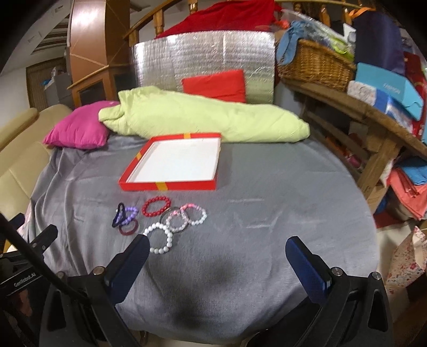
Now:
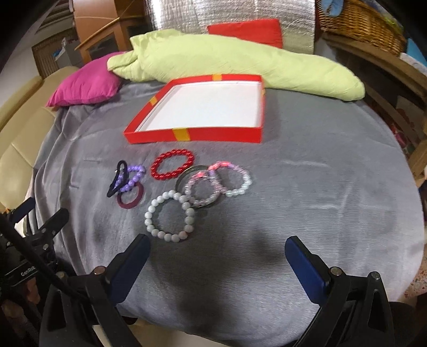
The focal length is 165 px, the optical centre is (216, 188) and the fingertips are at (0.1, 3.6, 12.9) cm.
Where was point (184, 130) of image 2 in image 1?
[163, 183]
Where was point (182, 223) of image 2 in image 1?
[165, 242]
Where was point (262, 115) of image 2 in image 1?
[217, 169]
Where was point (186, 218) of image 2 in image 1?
[168, 238]
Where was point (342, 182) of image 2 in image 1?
[274, 209]
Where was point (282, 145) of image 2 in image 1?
[230, 190]
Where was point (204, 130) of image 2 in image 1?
[176, 183]
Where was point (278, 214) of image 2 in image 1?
[224, 233]
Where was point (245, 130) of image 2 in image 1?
[204, 182]
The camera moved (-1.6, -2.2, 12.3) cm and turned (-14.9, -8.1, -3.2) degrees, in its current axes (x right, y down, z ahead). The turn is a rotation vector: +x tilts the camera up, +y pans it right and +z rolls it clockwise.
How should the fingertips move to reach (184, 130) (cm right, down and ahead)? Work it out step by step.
Same point in image 1: (163, 183)
Lens distortion: small
Corrected for the turn = (163, 183) rotated by (14.9, 8.1, 3.2) degrees = (188, 137)
Disparity in y = 137 - 130 = 7 px, too small to triangulate
Estimated depth: about 24.9 cm
Right of the camera: about -5.2 cm
Down from the camera: about -9.3 cm
From the fingertips = (right, down, depth) - fingertips = (-5.2, -9.3, 24.9) - (0.1, 3.6, 12.9) = (-5.3, -12.9, 12.0) cm
Would the fingertips close on that exact spot? no
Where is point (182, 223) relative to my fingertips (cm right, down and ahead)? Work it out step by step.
Same point in image 1: (165, 242)
Lens distortion: too large to triangulate
Estimated depth: about 18.8 cm
Right of the camera: about -4.0 cm
Down from the camera: about 4.2 cm
From the fingertips = (right, down, depth) - fingertips = (-4.0, 4.2, 18.8) - (0.1, 3.6, 12.9) = (-4.1, 0.6, 5.9) cm
Would the fingertips close on that exact spot? no
